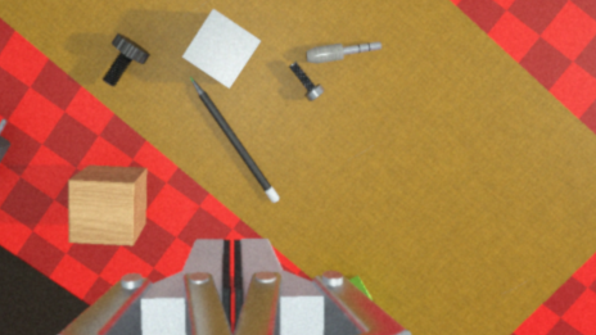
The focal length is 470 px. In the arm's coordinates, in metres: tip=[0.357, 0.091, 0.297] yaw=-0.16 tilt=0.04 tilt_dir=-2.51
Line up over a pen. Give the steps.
Pen: pixel (235, 143)
Spot straight below the gripper: (239, 134)
Gap right in the picture: about -0.003 m
Gap up in the picture: about -0.006 m
Picture right, in the arm's axes = (cos(yaw), sin(yaw)) = (cos(-0.16), sin(-0.16)) = (0.987, -0.159)
Picture up, in the arm's axes = (-sin(yaw), cos(yaw)) = (0.159, 0.987)
Move = gap right * picture right + gap up * picture up = -0.003 * (0.987, -0.159) + (-0.006) * (0.159, 0.987) = (-0.004, -0.005) m
Goal = tip + move = (0.357, 0.091) + (-0.004, -0.005) = (0.353, 0.086) m
Length of the move = sqrt((-0.004)^2 + (-0.005)^2) = 0.006 m
Lined up before the move (within 0.02 m)? 0.006 < 0.02, so yes
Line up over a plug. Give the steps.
Plug: pixel (338, 51)
Spot straight below the gripper: (239, 134)
Gap right in the picture: about 0.075 m
Gap up in the picture: about 0.065 m
Picture right, in the arm's axes = (cos(yaw), sin(yaw)) = (cos(-0.16), sin(-0.16)) = (0.987, -0.159)
Picture up, in the arm's axes = (-sin(yaw), cos(yaw)) = (0.159, 0.987)
Move = gap right * picture right + gap up * picture up = 0.075 * (0.987, -0.159) + 0.065 * (0.159, 0.987) = (0.084, 0.052) m
Goal = tip + move = (0.357, 0.091) + (0.084, 0.052) = (0.441, 0.143) m
Length of the move = sqrt(0.084^2 + 0.052^2) = 0.099 m
Lined up before the move (within 0.02 m)? 0.099 >= 0.02, so no
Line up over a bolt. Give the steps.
Bolt: pixel (307, 82)
Spot straight below the gripper: (239, 134)
Gap right in the picture: about 0.052 m
Gap up in the picture: about 0.041 m
Picture right, in the arm's axes = (cos(yaw), sin(yaw)) = (cos(-0.16), sin(-0.16)) = (0.987, -0.159)
Picture up, in the arm's axes = (-sin(yaw), cos(yaw)) = (0.159, 0.987)
Move = gap right * picture right + gap up * picture up = 0.052 * (0.987, -0.159) + 0.041 * (0.159, 0.987) = (0.058, 0.032) m
Goal = tip + move = (0.357, 0.091) + (0.058, 0.032) = (0.415, 0.123) m
Length of the move = sqrt(0.058^2 + 0.032^2) = 0.066 m
Lined up before the move (within 0.02 m)? 0.066 >= 0.02, so no
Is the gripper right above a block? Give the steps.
Block: pixel (221, 48)
Spot straight below the gripper: (239, 134)
Gap right in the picture: about -0.012 m
Gap up in the picture: about 0.068 m
Picture right, in the arm's axes = (cos(yaw), sin(yaw)) = (cos(-0.16), sin(-0.16)) = (0.987, -0.159)
Picture up, in the arm's axes = (-sin(yaw), cos(yaw)) = (0.159, 0.987)
Move = gap right * picture right + gap up * picture up = -0.012 * (0.987, -0.159) + 0.068 * (0.159, 0.987) = (-0.001, 0.069) m
Goal = tip + move = (0.357, 0.091) + (-0.001, 0.069) = (0.356, 0.160) m
Length of the move = sqrt((-0.001)^2 + 0.069^2) = 0.069 m
Lined up (within 0.02 m)? 0.069 >= 0.02, so no
